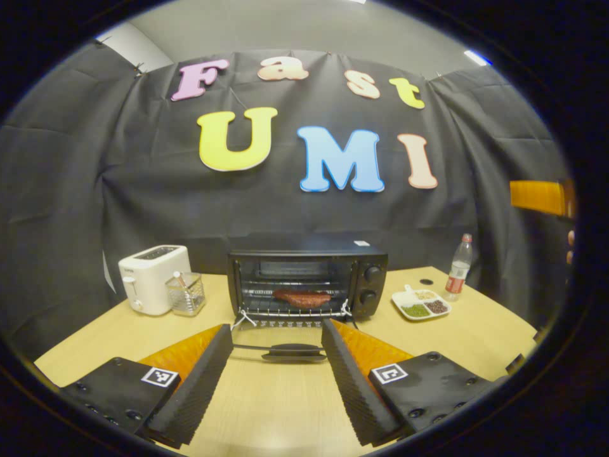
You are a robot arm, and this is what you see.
food visible? Answer: yes
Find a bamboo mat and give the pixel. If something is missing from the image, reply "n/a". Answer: n/a
